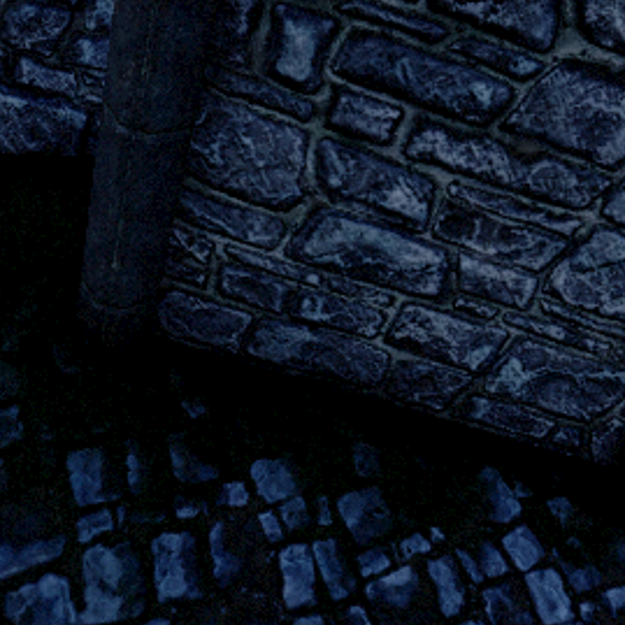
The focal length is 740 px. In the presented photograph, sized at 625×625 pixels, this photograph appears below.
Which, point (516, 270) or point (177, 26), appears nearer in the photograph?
point (177, 26)

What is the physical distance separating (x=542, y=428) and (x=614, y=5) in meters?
3.18

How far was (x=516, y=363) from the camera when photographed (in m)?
4.96

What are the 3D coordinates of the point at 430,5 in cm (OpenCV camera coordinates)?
(57, -148, 337)

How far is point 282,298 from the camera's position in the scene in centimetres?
492

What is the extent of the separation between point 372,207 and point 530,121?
1056mm

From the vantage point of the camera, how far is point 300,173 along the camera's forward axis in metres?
4.20

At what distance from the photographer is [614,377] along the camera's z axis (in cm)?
489

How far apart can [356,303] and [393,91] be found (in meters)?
1.54

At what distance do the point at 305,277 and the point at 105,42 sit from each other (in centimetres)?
267

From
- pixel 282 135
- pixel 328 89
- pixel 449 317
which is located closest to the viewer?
pixel 328 89

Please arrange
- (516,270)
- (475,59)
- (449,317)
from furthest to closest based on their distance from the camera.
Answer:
(449,317) > (516,270) > (475,59)

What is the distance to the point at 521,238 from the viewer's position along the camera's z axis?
4223 mm

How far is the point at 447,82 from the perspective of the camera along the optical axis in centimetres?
363

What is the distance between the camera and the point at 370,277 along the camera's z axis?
4.66 meters

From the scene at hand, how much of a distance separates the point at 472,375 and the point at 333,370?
38.0 inches

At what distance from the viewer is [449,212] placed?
4.20m

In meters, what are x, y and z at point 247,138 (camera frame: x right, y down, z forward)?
(-0.34, -0.98, 4.11)

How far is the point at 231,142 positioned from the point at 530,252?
6.04 ft

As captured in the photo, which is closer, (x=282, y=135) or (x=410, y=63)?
(x=410, y=63)

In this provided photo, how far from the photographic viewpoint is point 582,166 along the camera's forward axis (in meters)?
3.81

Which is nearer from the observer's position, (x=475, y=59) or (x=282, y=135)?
(x=475, y=59)

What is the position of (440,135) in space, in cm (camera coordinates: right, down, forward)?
(69, -96, 385)
